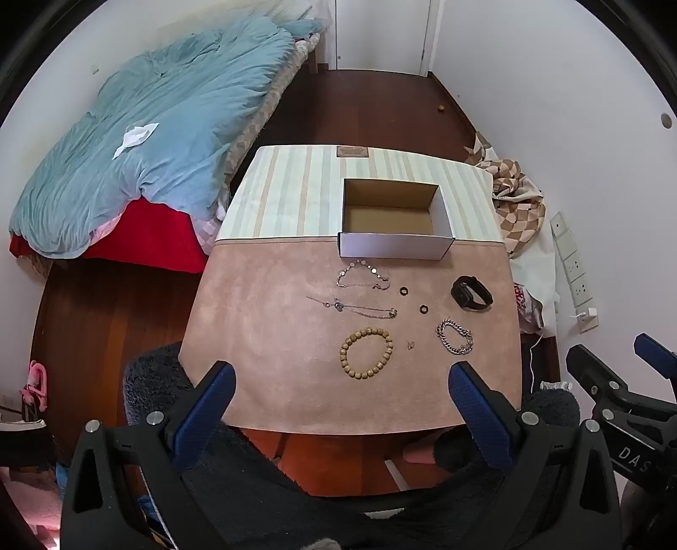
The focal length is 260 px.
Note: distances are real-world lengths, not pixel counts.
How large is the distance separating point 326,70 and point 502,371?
2638 millimetres

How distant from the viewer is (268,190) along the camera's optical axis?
1.653 ft

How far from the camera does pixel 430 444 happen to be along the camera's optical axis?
0.55 metres

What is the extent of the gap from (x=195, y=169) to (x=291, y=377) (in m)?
0.45

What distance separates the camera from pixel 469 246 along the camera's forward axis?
44.8cm

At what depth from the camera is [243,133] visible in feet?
2.00

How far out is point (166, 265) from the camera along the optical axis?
701mm

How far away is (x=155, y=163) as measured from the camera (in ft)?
1.27

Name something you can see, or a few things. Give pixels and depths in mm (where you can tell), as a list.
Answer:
- checked cloth (516,203): 776 mm
- blue duvet (140,140): 373 mm
- black watch (472,293): 409 mm
- striped cover (288,191): 503 mm
- open white cardboard box (394,246): 402 mm
- silver chain bracelet (455,336)

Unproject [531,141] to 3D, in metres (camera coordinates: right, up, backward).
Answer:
(0.838, 0.639, -0.769)

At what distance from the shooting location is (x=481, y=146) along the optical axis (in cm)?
91.5

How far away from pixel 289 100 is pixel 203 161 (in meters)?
1.51

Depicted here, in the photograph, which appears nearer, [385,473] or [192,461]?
[192,461]

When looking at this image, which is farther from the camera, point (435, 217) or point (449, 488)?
point (435, 217)

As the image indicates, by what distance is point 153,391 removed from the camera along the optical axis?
274mm

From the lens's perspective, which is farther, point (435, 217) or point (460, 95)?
point (460, 95)

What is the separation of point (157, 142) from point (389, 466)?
3.254 feet

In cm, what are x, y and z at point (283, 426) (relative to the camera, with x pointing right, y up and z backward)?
(-8.1, -19.7, -32.5)
